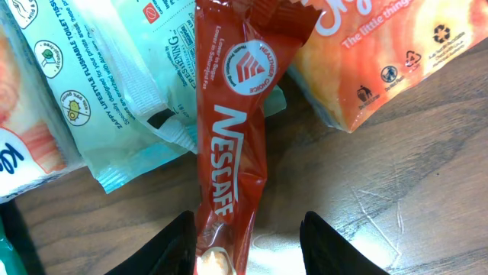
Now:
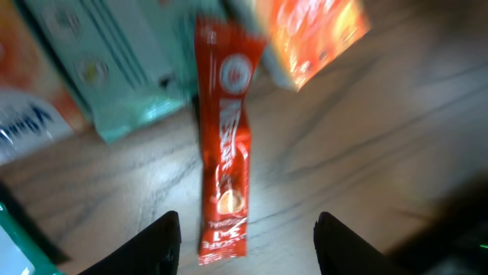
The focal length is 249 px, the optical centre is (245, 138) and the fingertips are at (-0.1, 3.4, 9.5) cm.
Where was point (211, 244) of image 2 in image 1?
out of view
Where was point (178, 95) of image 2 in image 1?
[178, 134]
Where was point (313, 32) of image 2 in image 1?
[371, 28]
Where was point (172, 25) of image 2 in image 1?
[165, 47]
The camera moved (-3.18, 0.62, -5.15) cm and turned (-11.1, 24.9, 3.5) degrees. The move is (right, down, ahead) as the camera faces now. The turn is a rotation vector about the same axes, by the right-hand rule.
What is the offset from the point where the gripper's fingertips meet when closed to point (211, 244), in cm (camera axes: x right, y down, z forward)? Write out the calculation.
In image 1: out of view, so can't triangulate
Depth ≈ 16.4 cm
Right of the camera = (x − centre x) × depth / focal length = (211 − 245) × 16.4 / 249 = -2.2 cm
Down from the camera = (y − centre y) × depth / focal length = (244 − 138) × 16.4 / 249 = 7.0 cm
Offset = (right, down, depth) − fingertips = (-2.2, 7.0, 16.4) − (-0.1, 3.4, 9.5) = (-2.1, 3.6, 6.9) cm
Between the fingers? no
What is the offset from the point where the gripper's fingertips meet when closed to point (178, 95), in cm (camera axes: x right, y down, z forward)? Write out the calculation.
In image 1: (178, 134)
Lens distortion: small
Corrected for the turn = (178, 134) rotated by (11.1, -24.9, -3.5) degrees = (30, 86)
Disparity in x = 30 − 178 = -148 px
Pixels from centre = 30 − 245 = -215 px
Depth = (focal length × move right − pixels from centre × move ahead) / disparity = (249 × (-3.18) − (-215) × (-5.15)) / (-148) = (-791.82 − 1107.25) / (-148) = -1899.07 / (-148) = 12.8 cm
Right of the camera = (x − centre x) × depth / focal length = (178 − 245) × 12.8 / 249 = -3.4 cm
Down from the camera = (y − centre y) × depth / focal length = (95 − 138) × 12.8 / 249 = -2.2 cm
Offset = (right, down, depth) − fingertips = (-3.4, -2.2, 12.8) − (-0.1, 3.4, 9.5) = (-3.3, -5.6, 3.3) cm
Between the fingers? no
